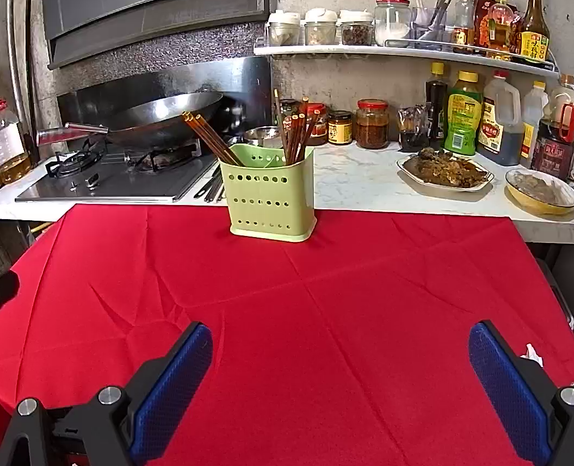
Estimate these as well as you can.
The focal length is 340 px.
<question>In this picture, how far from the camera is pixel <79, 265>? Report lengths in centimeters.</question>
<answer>about 53.4 centimeters</answer>
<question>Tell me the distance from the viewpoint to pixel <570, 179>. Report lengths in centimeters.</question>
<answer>about 63.2 centimeters</answer>
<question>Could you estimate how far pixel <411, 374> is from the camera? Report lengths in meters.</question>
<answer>about 0.322 meters</answer>
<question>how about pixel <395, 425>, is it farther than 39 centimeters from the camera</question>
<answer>no</answer>
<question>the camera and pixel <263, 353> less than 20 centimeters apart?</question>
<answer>no</answer>
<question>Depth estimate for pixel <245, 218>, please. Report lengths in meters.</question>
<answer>about 0.557 meters</answer>
